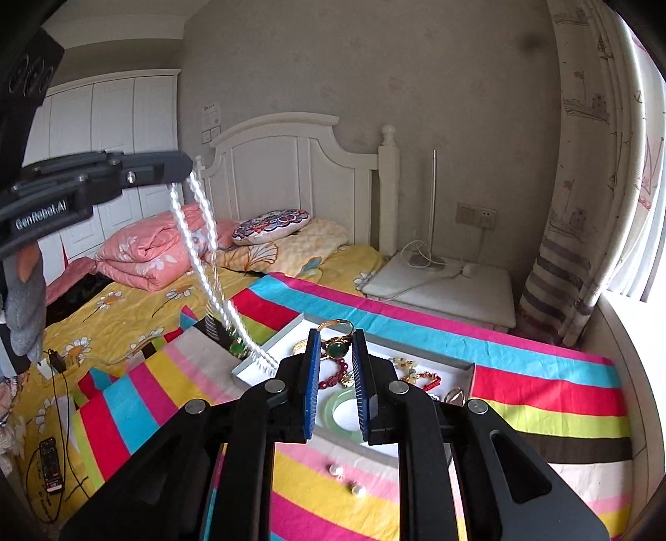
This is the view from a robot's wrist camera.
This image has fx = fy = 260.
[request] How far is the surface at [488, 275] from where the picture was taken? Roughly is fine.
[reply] roughly 89 centimetres
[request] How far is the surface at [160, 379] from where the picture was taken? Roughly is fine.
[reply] roughly 32 centimetres
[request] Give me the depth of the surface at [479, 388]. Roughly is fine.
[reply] roughly 29 centimetres
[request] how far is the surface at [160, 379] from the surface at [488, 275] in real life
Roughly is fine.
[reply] roughly 107 centimetres
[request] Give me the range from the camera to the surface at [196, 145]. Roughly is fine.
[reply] roughly 168 centimetres
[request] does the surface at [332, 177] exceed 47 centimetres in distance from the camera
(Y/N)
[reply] Y
